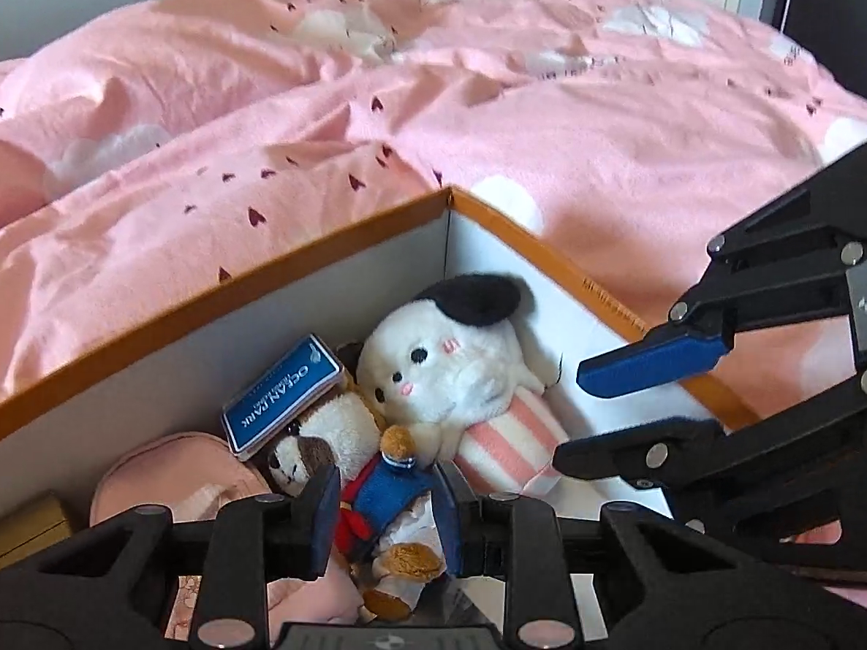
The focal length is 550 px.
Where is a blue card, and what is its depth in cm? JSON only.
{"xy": [283, 397], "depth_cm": 23.2}
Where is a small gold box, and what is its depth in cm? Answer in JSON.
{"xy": [17, 532], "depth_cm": 18.7}
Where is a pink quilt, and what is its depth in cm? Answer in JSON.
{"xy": [312, 98], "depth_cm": 44.3}
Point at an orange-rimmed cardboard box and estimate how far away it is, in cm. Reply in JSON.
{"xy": [166, 324], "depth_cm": 20.0}
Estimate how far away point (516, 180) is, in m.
0.317
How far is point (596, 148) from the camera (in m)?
0.300
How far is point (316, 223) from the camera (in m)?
0.336
